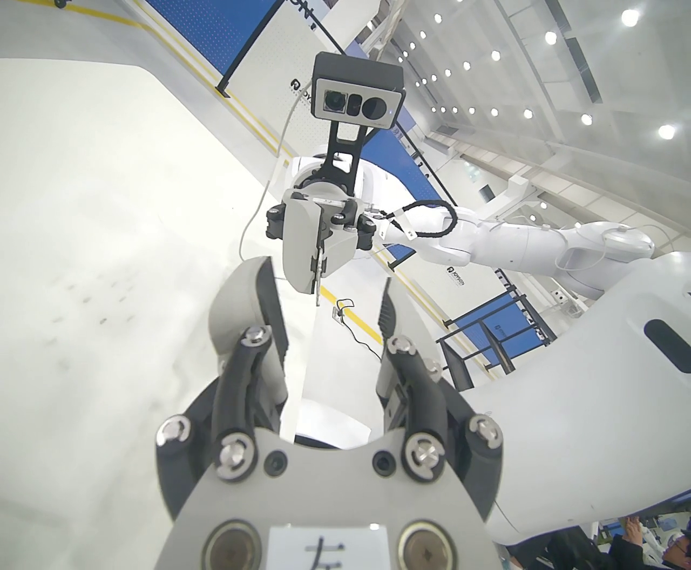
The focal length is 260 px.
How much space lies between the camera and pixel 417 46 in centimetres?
573.5

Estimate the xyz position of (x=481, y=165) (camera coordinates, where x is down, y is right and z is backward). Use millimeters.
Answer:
(-2865, 3492, -6026)

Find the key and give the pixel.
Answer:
(319, 272)

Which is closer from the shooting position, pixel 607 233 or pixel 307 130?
pixel 607 233

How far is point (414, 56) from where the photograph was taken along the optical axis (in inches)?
230.31

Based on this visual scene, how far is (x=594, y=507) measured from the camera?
0.889 feet

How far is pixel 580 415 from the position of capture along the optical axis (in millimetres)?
291

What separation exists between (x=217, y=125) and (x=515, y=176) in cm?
612.5

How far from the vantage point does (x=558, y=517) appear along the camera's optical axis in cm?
29.6

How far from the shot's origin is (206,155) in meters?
0.52

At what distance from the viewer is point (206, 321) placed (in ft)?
1.06

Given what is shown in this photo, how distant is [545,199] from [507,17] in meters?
3.53

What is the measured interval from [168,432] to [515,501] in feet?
1.46

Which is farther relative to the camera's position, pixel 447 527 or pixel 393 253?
pixel 393 253

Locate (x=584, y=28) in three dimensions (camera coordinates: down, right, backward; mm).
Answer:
(-3508, 3402, -2946)

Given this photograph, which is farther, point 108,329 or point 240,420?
point 108,329

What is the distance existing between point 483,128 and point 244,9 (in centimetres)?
631.0

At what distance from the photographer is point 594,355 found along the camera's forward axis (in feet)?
1.00
